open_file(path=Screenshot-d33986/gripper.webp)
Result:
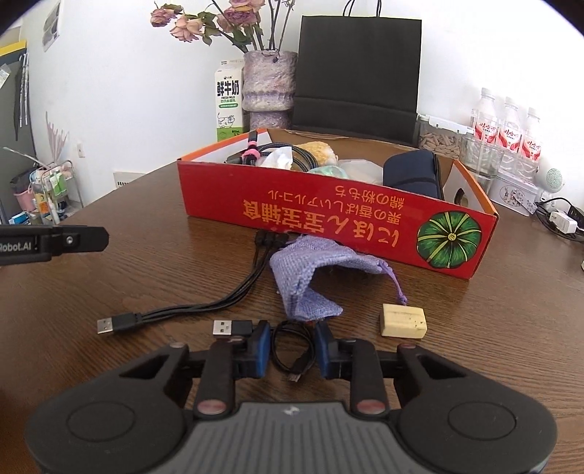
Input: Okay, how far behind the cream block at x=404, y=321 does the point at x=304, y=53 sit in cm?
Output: 26.5
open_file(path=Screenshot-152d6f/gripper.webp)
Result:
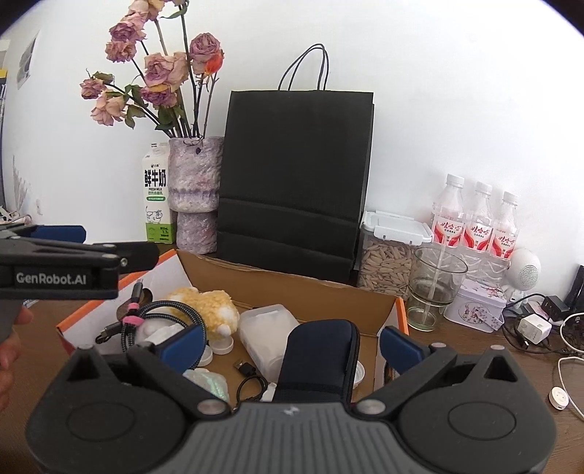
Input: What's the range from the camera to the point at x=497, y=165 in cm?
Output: 37.9
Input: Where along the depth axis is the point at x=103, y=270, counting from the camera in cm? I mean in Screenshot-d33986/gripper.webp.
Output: 22.2
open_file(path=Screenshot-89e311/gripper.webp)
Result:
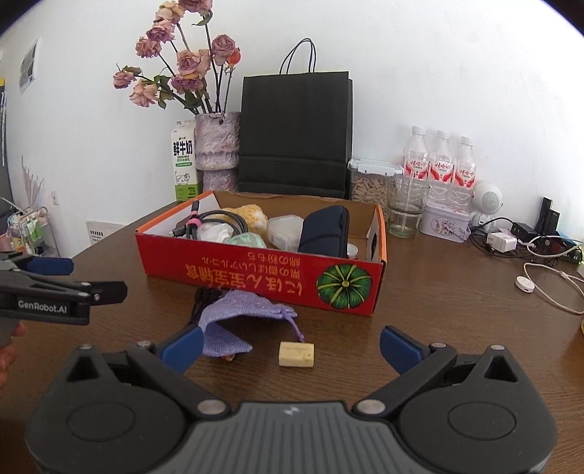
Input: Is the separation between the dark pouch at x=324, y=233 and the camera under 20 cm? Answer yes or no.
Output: no
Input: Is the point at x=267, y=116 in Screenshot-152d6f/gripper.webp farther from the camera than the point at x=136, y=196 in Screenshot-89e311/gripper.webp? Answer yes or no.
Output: no
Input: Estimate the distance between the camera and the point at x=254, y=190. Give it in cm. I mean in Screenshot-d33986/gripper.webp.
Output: 25.1
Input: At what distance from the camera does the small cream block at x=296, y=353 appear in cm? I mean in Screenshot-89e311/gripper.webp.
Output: 23.4
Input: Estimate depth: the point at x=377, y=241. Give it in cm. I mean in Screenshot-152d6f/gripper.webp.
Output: 41.1
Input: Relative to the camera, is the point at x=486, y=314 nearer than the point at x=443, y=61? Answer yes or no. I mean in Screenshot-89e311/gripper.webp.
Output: yes
